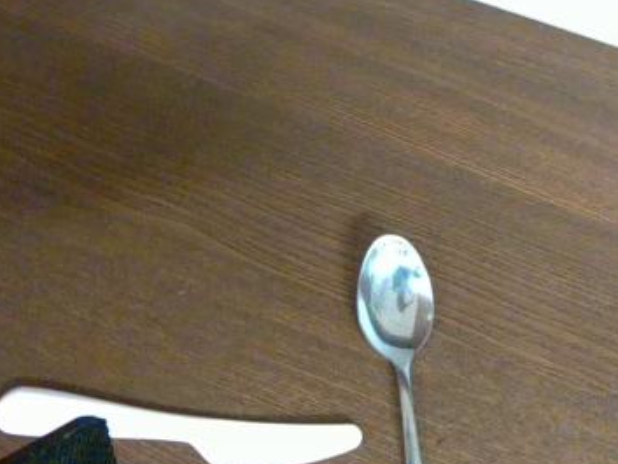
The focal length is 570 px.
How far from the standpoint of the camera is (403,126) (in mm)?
365

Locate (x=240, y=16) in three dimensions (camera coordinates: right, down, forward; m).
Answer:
(-0.047, -0.153, 0.418)

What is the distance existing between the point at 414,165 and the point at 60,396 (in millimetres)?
231

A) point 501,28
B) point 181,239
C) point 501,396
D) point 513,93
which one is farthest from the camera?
point 501,28

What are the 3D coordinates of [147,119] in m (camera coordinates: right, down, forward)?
(-0.100, -0.071, 0.379)

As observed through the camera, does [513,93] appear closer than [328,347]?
No

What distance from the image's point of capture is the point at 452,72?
0.383m

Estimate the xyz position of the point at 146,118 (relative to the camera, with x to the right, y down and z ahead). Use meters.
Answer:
(-0.102, -0.072, 0.380)

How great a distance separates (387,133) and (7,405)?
25.5 centimetres

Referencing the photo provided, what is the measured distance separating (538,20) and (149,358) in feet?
1.139

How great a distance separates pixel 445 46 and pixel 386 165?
11.0cm

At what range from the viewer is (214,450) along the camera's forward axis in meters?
0.282

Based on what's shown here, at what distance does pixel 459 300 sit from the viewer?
30.8cm

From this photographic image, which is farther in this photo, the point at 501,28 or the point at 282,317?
the point at 501,28

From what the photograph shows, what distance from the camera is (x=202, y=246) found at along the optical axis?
13.19 inches

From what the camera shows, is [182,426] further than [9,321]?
No

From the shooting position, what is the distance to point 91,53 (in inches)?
16.11

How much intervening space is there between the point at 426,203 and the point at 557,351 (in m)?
0.113

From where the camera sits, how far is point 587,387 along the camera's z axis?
280 millimetres

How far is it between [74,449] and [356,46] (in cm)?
35.6

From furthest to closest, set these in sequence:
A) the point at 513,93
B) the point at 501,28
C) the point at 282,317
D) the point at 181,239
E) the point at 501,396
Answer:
1. the point at 501,28
2. the point at 513,93
3. the point at 181,239
4. the point at 282,317
5. the point at 501,396

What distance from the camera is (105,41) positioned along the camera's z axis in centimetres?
41.4

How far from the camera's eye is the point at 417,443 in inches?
10.83
